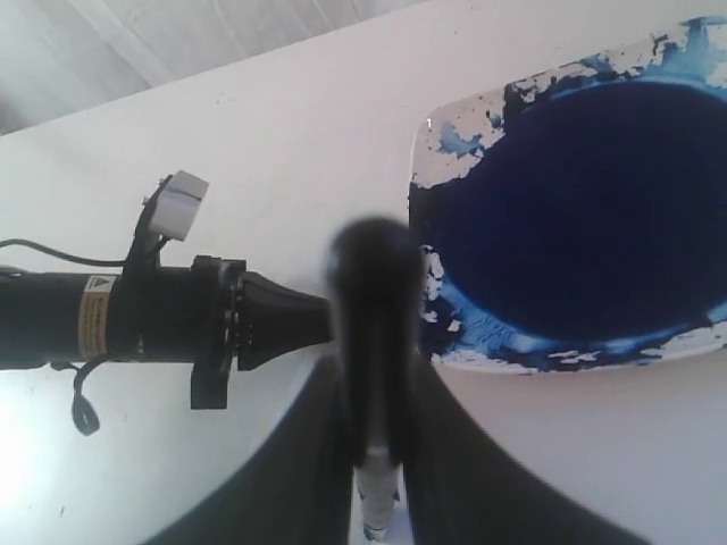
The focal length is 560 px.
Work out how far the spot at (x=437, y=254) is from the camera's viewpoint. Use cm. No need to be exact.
39 centimetres.
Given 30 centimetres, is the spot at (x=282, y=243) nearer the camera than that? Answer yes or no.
No.
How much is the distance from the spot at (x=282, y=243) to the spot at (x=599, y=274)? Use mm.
269 millimetres.
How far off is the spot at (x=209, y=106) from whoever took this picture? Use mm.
725 millimetres.
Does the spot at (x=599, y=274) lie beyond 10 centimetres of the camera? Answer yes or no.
Yes.
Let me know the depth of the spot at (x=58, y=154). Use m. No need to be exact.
0.88 metres.
